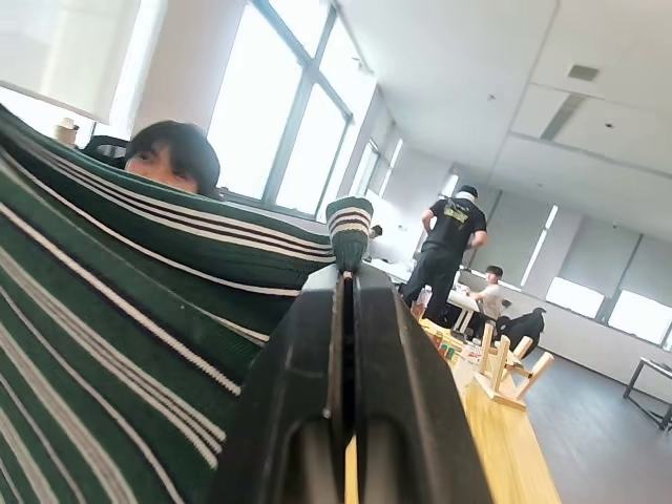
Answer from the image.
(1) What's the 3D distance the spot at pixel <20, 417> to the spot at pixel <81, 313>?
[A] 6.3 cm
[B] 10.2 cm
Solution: [A] 6.3 cm
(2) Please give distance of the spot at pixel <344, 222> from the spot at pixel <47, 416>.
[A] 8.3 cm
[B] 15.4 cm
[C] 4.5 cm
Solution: [B] 15.4 cm
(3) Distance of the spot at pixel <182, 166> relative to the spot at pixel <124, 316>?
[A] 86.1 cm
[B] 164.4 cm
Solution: [A] 86.1 cm
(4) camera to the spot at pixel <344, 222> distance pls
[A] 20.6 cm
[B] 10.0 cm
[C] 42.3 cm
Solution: [B] 10.0 cm
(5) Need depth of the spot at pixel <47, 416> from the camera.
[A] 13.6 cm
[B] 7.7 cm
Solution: [A] 13.6 cm
